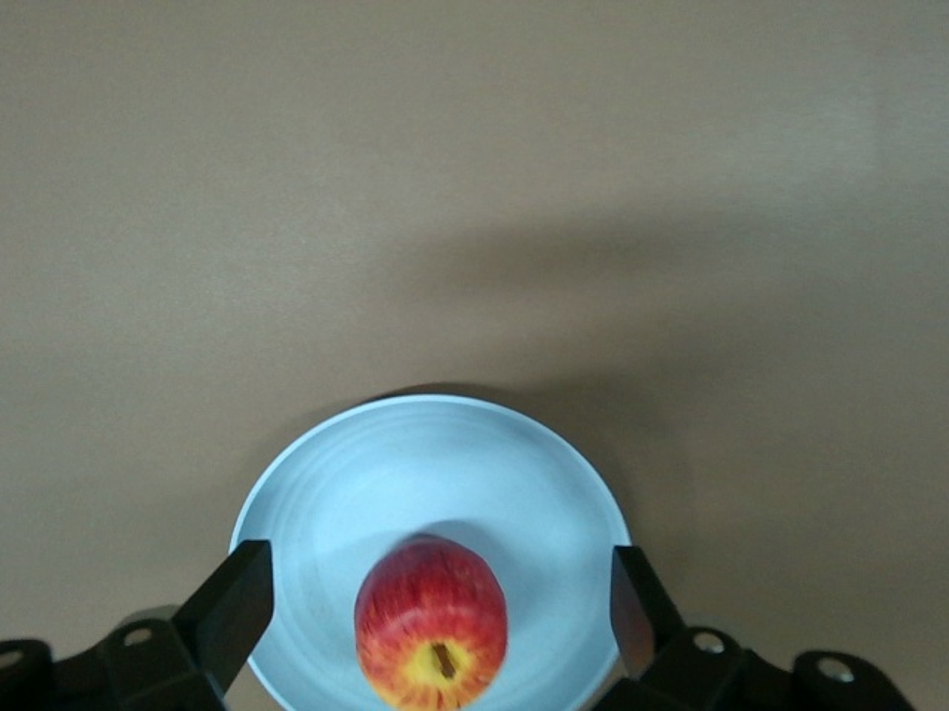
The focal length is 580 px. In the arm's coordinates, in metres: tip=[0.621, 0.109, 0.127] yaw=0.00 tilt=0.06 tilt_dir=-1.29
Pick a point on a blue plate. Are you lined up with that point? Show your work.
Blue plate: at (466, 470)
Going straight down, the gripper lands at: (454, 452)
Error right in the picture ≈ 0.005 m
Error up in the picture ≈ -0.010 m
Picture right, in the arm's axes = (cos(yaw), sin(yaw)) = (cos(0.00), sin(0.00)) = (1.000, 0.000)
Picture up, in the arm's axes = (-sin(yaw), cos(yaw)) = (0.000, 1.000)
Move = error right · picture right + error up · picture up = 0.005 · (1.000, 0.000) + (-0.010) · (0.000, 1.000) = (0.005, -0.010) m
New position = tip + move = (0.621, 0.109) + (0.005, -0.010) = (0.626, 0.099) m
Distance to move = √(0.005² + (-0.010)²) = 0.011 m
Lined up (within 0.02 m)? 0.011 < 0.02, so yes
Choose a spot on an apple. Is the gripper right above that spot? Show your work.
Apple: at (430, 603)
Going straight down, the gripper lands at: (454, 452)
Error right in the picture ≈ -0.010 m
Error up in the picture ≈ -0.050 m
Picture right, in the arm's axes = (cos(yaw), sin(yaw)) = (cos(0.00), sin(0.00)) = (1.000, 0.000)
Picture up, in the arm's axes = (-sin(yaw), cos(yaw)) = (0.000, 1.000)
Move = error right · picture right + error up · picture up = -0.010 · (1.000, 0.000) + (-0.050) · (0.000, 1.000) = (-0.010, -0.050) m
New position = tip + move = (0.621, 0.109) + (-0.010, -0.050) = (0.611, 0.059) m
Distance to move = √((-0.010)² + (-0.050)²) = 0.051 m
Lined up (within 0.02 m)? 0.051 ≥ 0.02, so no
